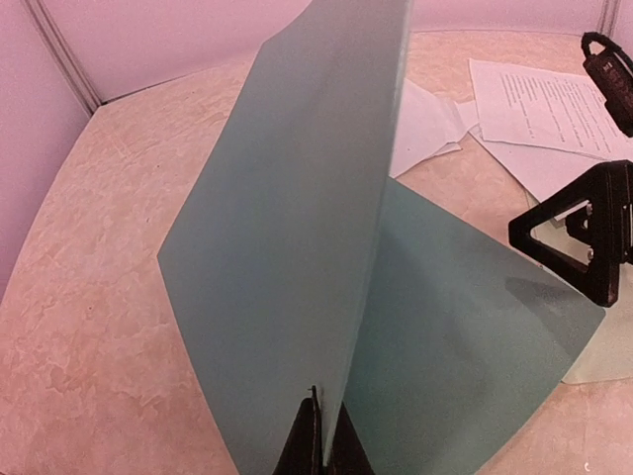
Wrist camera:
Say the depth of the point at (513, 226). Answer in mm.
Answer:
About 187 mm
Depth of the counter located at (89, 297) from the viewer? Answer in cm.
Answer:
About 33.5 cm
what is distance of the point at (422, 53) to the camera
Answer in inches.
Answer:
About 19.7 in
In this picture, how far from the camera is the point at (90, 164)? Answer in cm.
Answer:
About 49.4 cm
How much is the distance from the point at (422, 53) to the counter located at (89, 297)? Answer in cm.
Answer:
About 59.0 cm
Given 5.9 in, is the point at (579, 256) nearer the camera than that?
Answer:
No
